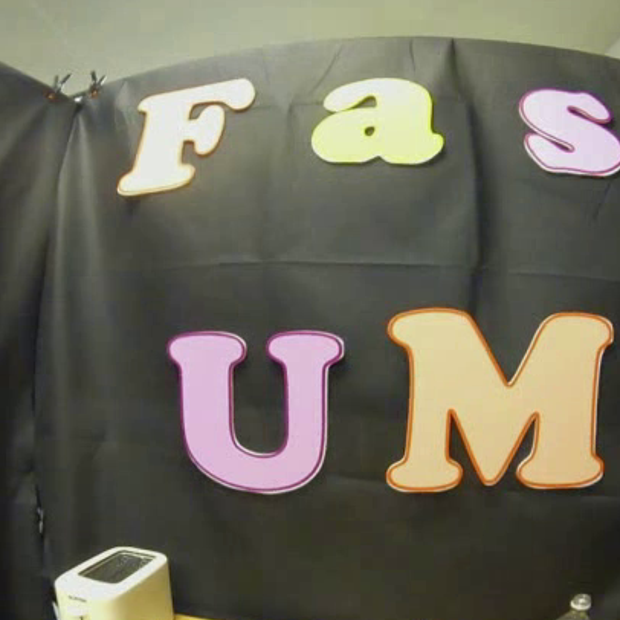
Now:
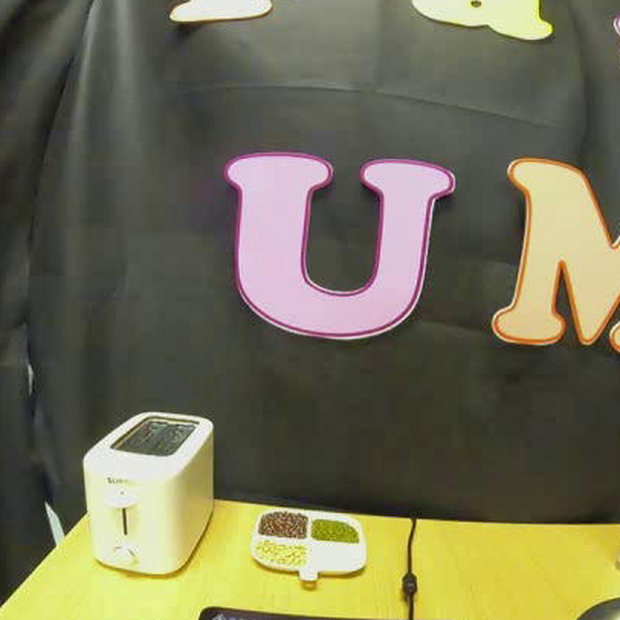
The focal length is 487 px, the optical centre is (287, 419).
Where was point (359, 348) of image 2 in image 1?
[284, 500]
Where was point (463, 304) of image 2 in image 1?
[365, 459]
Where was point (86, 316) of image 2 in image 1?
[77, 467]
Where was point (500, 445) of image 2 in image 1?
[417, 577]
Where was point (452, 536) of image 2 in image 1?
out of view
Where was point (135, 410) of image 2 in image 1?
[112, 544]
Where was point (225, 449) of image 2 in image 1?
[188, 577]
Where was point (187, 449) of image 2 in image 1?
[135, 577]
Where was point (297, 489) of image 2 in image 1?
[251, 610]
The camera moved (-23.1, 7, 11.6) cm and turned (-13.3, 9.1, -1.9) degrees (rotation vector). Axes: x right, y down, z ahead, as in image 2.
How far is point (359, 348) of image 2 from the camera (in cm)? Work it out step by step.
Same point in image 1: (284, 500)
Lens distortion: too large to triangulate
Depth ≈ 64.4 cm
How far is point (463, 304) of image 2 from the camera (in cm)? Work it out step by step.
Same point in image 1: (365, 459)
Lens distortion: too large to triangulate
Depth ≈ 59.7 cm
